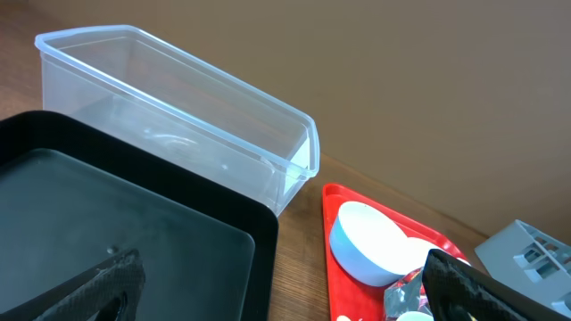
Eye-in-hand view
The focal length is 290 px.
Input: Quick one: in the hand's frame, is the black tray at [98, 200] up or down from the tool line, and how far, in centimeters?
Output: Go 8.4 centimetres down.
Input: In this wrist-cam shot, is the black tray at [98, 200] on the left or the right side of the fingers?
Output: The black tray at [98, 200]? left.
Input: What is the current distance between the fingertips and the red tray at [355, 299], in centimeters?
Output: Around 27.9 centimetres, I'd say.
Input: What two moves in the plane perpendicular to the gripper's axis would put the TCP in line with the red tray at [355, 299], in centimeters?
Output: You'd move 8.0 centimetres right and 21.6 centimetres down.
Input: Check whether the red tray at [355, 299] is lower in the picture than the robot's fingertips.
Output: Yes.
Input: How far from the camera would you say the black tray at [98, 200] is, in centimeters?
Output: Approximately 27.8 centimetres.
